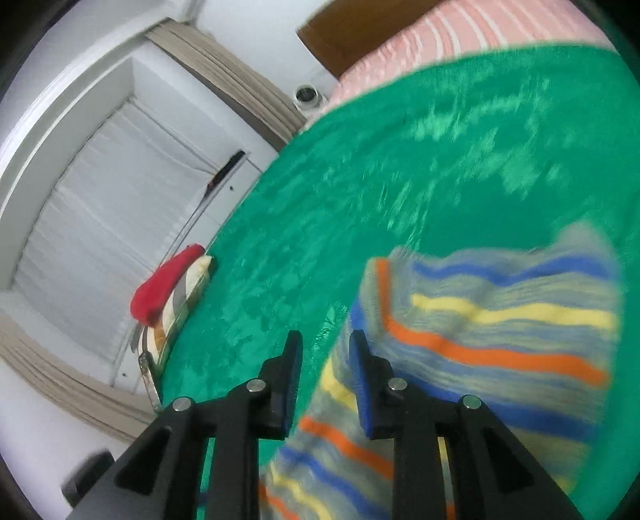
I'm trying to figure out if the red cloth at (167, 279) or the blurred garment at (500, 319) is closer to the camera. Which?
the blurred garment
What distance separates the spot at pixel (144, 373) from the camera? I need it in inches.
18.9 in
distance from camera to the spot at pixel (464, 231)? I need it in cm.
17.5 cm
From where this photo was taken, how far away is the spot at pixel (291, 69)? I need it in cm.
160.0 cm
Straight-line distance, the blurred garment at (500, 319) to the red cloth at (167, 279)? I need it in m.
0.711 m
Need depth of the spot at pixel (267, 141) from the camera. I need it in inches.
86.2 in
